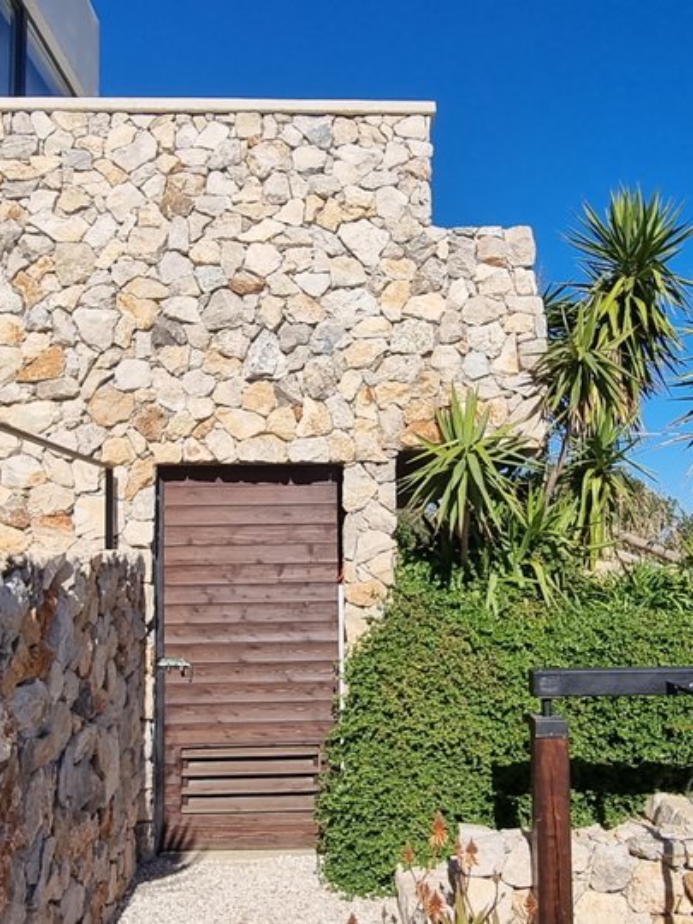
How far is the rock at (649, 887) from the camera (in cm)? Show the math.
Endpoints: (646, 860), (646, 914)
Real span ≈ 26.6 cm
Span in the image = 914 - 860 = 54 px
Focal length ≈ 970 px
Depth = focal length * real span / span in the image = 970 * 26.6 / 54 = 477.8 cm
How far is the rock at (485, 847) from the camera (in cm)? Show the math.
Endpoints: (482, 826), (482, 877)
Real span ≈ 26.0 cm
Span in the image = 877 - 826 = 51 px
Depth = focal length * real span / span in the image = 970 * 26.0 / 51 = 494.5 cm
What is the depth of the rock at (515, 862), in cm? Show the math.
Endpoints: (517, 830), (517, 888)
Real span ≈ 29.2 cm
Span in the image = 888 - 830 = 58 px
Depth = focal length * real span / span in the image = 970 * 29.2 / 58 = 488.3 cm
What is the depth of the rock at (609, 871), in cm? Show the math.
Endpoints: (612, 845), (612, 892)
Real span ≈ 23.6 cm
Span in the image = 892 - 845 = 47 px
Depth = focal length * real span / span in the image = 970 * 23.6 / 47 = 487.1 cm
